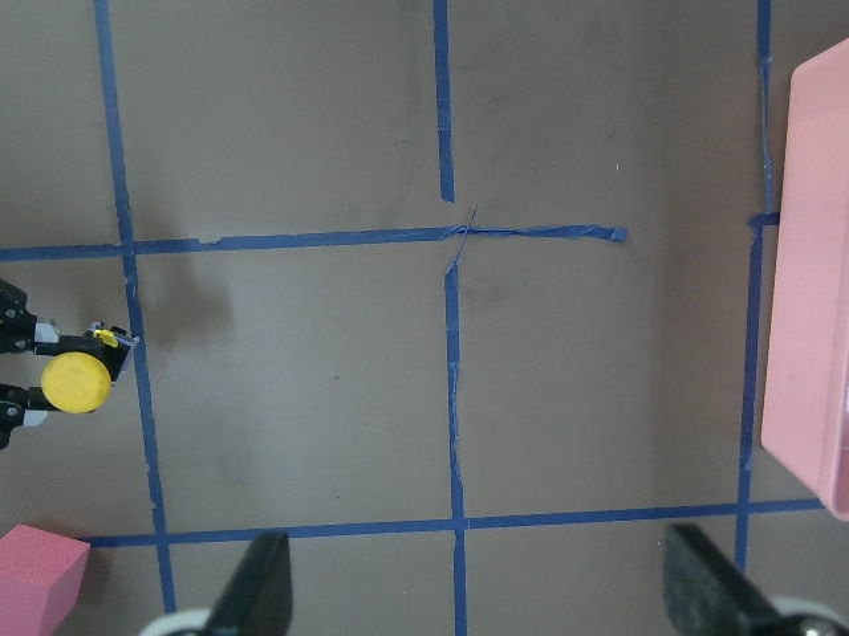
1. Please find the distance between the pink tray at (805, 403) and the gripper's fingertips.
~373 mm
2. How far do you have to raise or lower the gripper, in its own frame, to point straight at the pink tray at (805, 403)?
29 mm down
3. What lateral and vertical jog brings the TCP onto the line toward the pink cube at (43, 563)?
306 mm left / 158 mm down
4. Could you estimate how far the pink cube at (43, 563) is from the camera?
~465 mm
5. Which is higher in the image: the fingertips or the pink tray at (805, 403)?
the pink tray at (805, 403)
